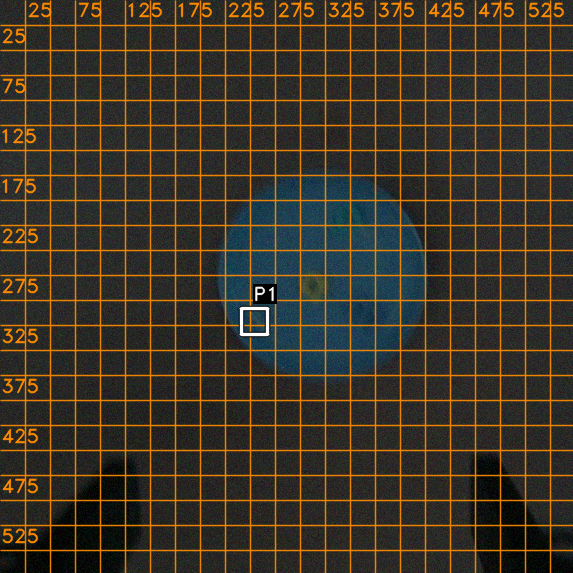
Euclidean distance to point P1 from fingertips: 39.3 centimetres
